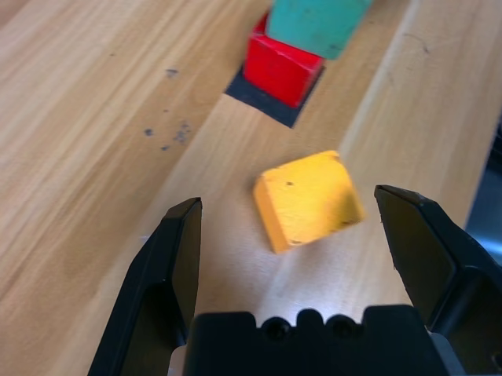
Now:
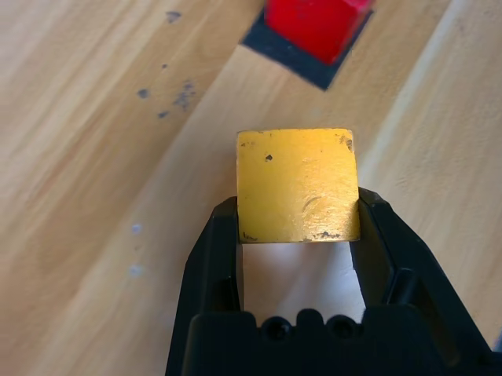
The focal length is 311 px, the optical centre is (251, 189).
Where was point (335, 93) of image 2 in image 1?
[299, 129]
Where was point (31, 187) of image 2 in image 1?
[57, 208]
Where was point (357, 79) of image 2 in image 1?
[315, 118]
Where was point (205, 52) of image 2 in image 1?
[197, 99]
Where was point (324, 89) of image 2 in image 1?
[290, 126]
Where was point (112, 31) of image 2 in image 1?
[123, 84]
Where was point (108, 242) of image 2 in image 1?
[121, 250]
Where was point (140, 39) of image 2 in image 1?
[145, 90]
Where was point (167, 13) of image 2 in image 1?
[167, 70]
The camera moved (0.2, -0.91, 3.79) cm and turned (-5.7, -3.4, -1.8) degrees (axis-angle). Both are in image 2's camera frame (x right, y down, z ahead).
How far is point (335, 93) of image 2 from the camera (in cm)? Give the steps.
Same point in image 1: (299, 129)
Lens distortion: small
With the camera's turn undone = (299, 129) rotated by (5.7, 3.4, 1.8) degrees = (322, 97)
Disparity in x = 322 - 335 = -13 px
Pixels from centre = 322 - 251 = 71 px
Depth = (focal length · move right - pixels from centre · move ahead) / disparity = (311 · 0.2 - 71 · 3.79) / (-13) = (62.2 - 269.09) / (-13) = -206.89 / (-13) = 15.9 cm
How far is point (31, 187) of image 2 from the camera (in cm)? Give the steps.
Same point in image 1: (57, 208)
Lens distortion: small
With the camera's turn undone = (57, 208) rotated by (5.7, 3.4, 1.8) degrees = (82, 171)
Disparity in x = 82 - 31 = 51 px
Pixels from centre = 82 - 251 = -169 px
Depth = (focal length · move right - pixels from centre · move ahead) / disparity = (311 · 0.2 - (-169) · 3.79) / 51 = (62.2 - (-640.51)) / 51 = 702.71 / 51 = 13.8 cm
